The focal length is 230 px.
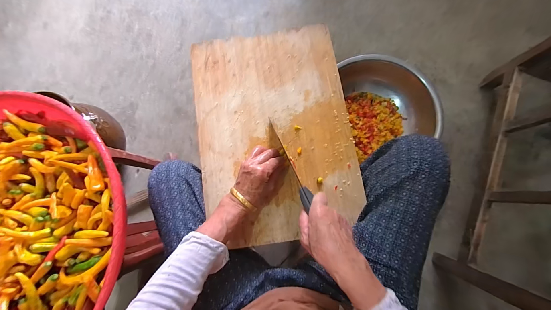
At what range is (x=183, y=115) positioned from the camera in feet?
2.750

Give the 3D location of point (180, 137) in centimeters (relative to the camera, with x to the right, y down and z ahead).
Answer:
(-34.1, -6.1, 82.9)

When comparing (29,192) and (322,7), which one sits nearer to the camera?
(29,192)

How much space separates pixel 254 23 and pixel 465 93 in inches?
30.58

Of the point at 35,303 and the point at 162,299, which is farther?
the point at 35,303

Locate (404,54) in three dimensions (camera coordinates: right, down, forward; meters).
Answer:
(0.459, -0.356, 0.820)

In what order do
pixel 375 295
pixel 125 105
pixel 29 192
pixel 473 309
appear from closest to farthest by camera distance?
pixel 375 295 < pixel 29 192 < pixel 473 309 < pixel 125 105

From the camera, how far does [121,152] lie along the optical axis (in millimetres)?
531

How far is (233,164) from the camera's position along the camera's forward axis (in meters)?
0.470

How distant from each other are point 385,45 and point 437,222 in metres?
0.611

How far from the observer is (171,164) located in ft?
1.443

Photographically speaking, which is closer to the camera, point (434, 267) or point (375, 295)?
point (375, 295)

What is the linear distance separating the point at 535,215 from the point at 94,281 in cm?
118.6

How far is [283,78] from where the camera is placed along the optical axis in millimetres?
502

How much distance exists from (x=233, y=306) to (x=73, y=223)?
0.967 ft

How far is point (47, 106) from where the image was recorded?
382mm

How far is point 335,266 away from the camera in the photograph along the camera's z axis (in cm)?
29.8

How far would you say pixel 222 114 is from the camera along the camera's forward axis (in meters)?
0.492

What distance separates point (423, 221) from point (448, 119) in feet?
1.892

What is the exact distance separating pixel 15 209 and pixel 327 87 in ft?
1.920

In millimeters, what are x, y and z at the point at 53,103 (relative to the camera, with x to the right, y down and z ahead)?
(-350, -81, 366)

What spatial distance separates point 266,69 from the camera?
506mm

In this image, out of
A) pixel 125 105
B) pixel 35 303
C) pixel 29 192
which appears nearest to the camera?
pixel 35 303
